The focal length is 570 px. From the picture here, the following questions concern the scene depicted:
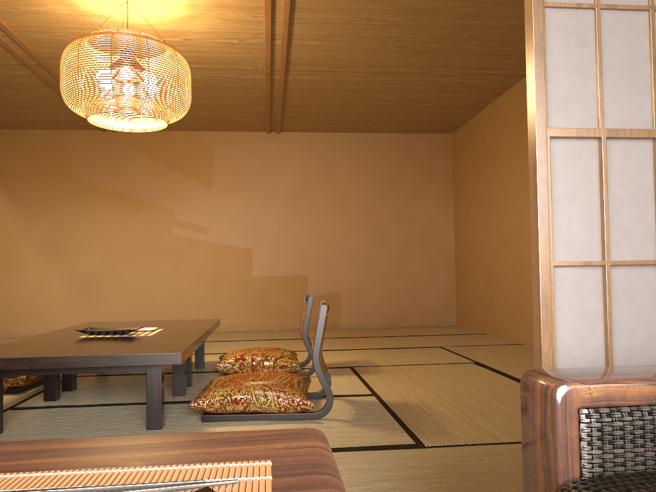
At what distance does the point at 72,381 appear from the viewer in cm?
349

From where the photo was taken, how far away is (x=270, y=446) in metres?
0.62

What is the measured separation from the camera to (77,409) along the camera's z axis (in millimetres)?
3009

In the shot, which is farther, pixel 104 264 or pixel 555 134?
pixel 104 264

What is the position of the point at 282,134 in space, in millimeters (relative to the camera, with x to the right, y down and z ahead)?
(-578, -1554, 7170)

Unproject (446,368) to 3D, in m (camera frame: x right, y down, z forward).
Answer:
(0.85, 0.80, 4.08)

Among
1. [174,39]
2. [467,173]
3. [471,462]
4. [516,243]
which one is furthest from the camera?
[467,173]

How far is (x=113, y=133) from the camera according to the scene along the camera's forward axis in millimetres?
6952

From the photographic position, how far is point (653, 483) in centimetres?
74

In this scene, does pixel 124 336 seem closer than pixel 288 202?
Yes

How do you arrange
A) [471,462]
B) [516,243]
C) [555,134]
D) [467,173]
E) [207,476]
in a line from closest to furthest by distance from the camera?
[207,476] < [555,134] < [471,462] < [516,243] < [467,173]

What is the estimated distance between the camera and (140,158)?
6.98 meters

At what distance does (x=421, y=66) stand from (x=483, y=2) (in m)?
1.19

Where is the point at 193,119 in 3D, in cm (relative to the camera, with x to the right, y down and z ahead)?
(-155, -159, 654)

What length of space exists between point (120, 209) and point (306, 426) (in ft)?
16.9

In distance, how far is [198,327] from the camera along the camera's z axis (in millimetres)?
3712

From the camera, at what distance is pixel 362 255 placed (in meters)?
7.22

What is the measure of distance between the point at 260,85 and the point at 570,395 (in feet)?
16.5

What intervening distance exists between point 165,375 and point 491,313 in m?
3.65

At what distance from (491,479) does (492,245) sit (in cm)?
448

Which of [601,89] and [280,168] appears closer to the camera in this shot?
[601,89]

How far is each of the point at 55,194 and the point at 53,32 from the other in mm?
3109

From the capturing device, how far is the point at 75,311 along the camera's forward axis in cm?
684
